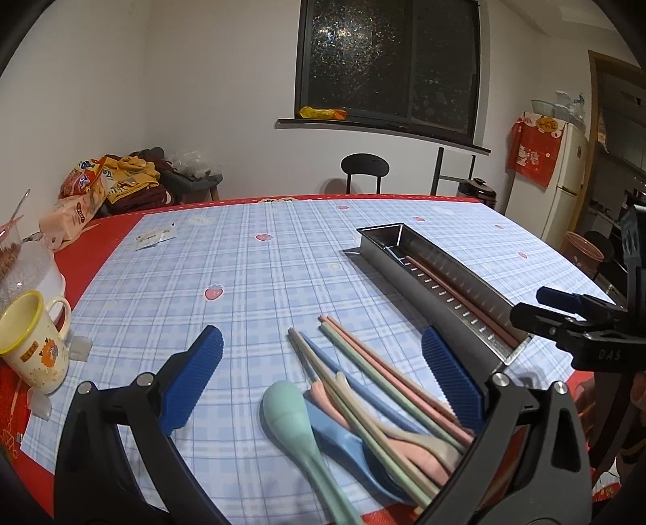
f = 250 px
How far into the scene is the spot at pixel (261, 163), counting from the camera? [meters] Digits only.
1.225
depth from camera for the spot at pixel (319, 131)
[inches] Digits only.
47.8
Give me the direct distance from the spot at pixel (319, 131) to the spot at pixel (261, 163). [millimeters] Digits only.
360
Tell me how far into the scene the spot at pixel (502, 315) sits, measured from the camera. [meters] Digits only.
0.249
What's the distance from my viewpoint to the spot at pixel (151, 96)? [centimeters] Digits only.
84.2
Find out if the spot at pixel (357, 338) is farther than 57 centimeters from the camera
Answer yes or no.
no
